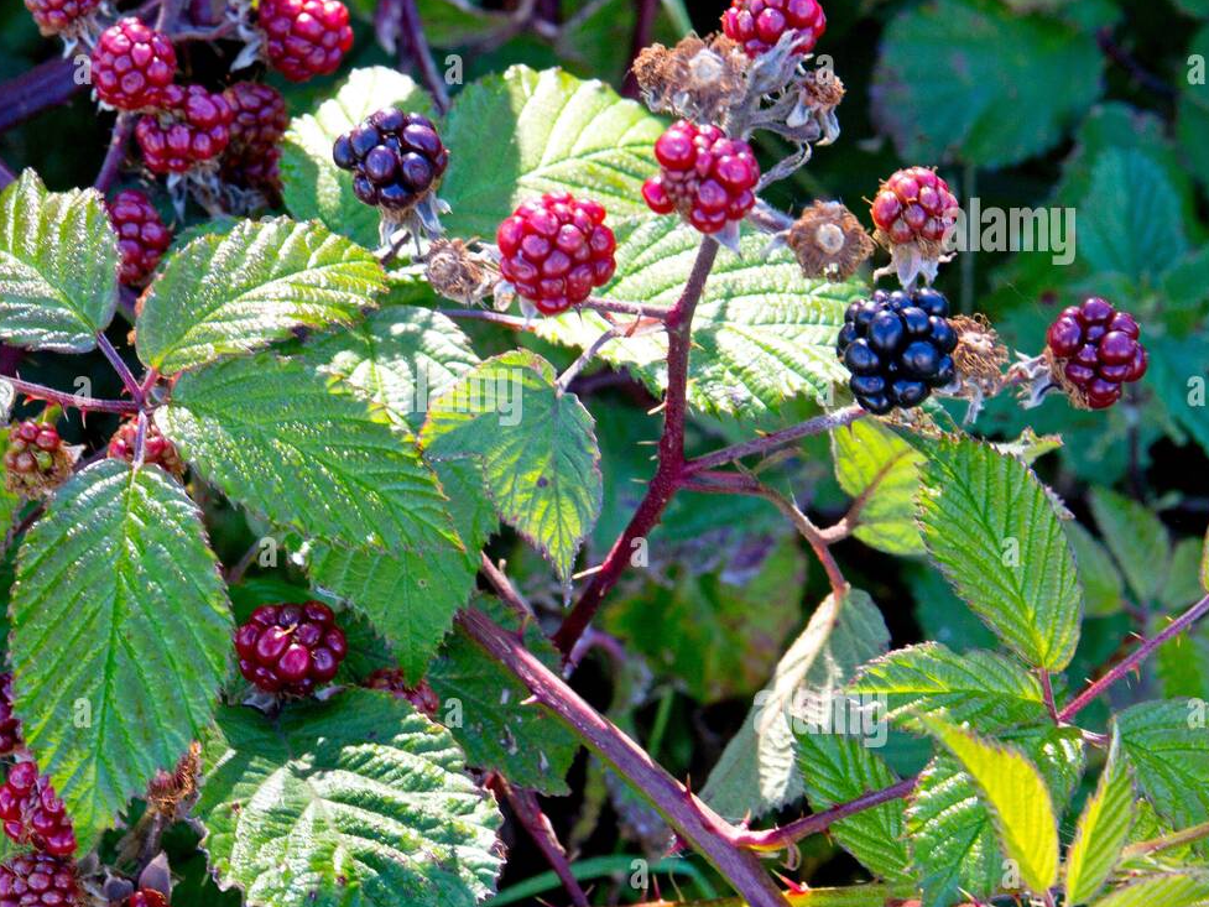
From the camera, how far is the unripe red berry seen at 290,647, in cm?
39.0
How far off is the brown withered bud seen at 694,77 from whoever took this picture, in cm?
34.7
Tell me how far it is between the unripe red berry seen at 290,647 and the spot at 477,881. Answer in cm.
5.3
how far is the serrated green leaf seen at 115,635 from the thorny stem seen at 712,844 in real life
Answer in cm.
10.4
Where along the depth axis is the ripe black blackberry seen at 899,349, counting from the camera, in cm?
35.5
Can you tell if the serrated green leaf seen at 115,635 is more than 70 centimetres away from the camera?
No
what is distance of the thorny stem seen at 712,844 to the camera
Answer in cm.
37.9
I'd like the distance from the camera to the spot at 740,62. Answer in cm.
34.6
